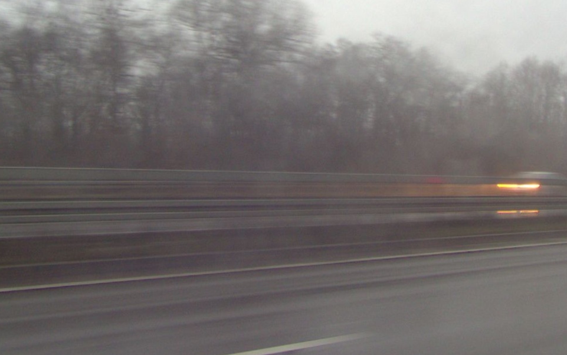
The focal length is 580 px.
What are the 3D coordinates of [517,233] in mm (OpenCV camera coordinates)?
(5547, 1278, 14155)

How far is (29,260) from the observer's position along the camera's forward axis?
801 cm

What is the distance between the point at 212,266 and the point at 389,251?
136 inches

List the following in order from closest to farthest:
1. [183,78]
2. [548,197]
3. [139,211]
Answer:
[139,211]
[548,197]
[183,78]

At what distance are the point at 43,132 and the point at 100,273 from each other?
31.1 meters

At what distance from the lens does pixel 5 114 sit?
34.1 metres

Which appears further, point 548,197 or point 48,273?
point 548,197

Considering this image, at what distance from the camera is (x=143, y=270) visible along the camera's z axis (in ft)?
28.6

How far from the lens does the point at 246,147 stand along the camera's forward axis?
41.9m

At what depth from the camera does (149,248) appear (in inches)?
354

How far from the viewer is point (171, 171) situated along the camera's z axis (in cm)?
1023

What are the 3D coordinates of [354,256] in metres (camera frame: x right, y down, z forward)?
(1.20, 1.30, 10.08)

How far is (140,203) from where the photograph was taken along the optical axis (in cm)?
975

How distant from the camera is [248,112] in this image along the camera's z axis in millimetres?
35954

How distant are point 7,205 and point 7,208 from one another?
0.13 ft

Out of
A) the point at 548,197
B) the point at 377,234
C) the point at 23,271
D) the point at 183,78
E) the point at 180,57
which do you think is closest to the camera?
the point at 23,271

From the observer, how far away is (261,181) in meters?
11.2

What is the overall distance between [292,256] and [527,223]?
7.87 metres

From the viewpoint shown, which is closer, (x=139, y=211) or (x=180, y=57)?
(x=139, y=211)

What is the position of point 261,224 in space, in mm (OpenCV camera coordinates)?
(-449, 889, 11454)

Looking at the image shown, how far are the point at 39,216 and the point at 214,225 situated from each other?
10.2ft

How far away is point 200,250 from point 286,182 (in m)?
2.83

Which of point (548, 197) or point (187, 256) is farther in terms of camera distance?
point (548, 197)
